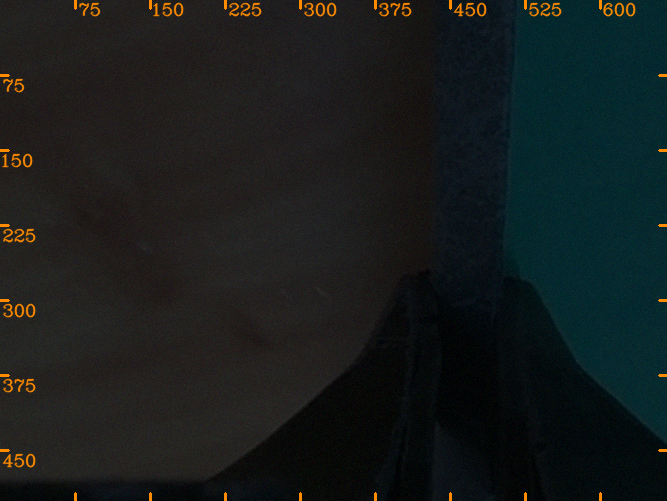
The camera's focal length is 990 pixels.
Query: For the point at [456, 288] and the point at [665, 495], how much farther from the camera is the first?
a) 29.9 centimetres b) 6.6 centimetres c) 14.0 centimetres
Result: b)
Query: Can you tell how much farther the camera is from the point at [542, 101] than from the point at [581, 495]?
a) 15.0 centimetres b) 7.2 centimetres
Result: b)
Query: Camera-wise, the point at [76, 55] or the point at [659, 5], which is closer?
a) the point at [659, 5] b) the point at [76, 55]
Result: a)
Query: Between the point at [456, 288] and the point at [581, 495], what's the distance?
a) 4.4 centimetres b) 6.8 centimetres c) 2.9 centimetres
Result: b)
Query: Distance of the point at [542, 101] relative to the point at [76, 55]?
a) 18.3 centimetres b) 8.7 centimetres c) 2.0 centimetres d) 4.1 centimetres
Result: b)
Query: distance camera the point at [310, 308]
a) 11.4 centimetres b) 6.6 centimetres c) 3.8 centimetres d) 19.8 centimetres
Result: d)
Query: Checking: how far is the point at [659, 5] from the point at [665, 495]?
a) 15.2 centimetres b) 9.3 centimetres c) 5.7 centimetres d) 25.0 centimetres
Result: b)
